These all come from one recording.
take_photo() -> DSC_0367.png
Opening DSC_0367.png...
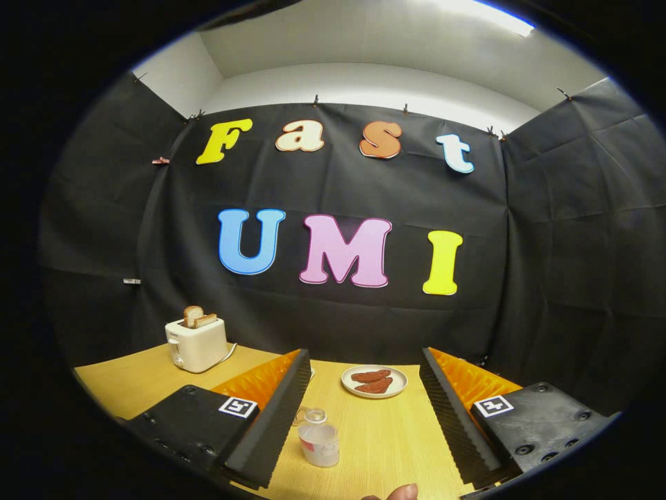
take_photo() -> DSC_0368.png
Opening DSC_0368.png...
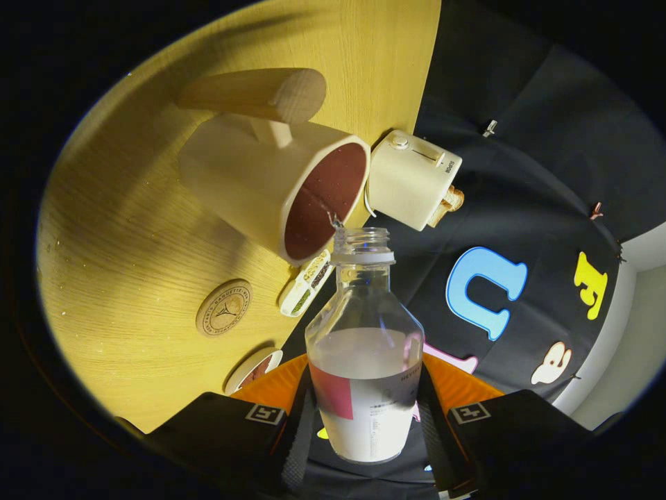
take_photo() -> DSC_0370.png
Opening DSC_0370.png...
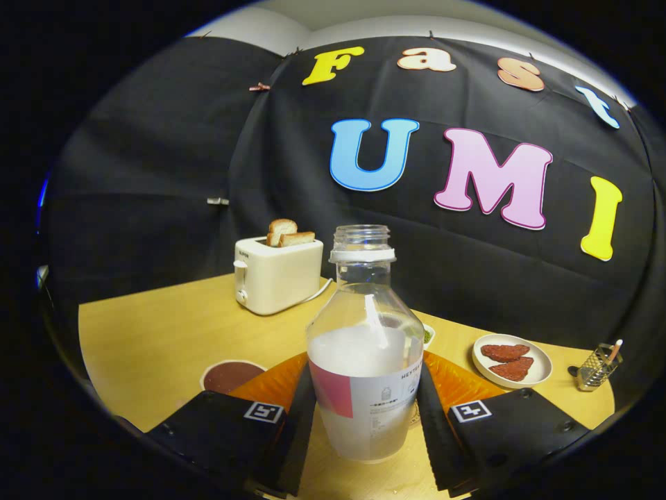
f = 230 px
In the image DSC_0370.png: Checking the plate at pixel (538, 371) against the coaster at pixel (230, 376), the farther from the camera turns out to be the plate.
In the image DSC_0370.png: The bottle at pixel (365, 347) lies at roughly 9 cm from the camera.
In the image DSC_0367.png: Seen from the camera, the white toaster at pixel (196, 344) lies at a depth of 53 cm.
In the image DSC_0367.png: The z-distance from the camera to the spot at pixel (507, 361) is 65 cm.
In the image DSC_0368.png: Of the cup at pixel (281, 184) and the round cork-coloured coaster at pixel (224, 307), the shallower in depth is the cup.
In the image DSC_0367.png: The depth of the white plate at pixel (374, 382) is 57 cm.
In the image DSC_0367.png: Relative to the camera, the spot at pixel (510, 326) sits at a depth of 72 cm.
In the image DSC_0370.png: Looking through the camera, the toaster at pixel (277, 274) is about 47 cm away.
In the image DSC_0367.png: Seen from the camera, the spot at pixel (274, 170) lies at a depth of 97 cm.
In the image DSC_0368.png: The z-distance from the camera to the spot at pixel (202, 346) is 21 cm.
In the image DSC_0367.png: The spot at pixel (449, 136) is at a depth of 95 cm.
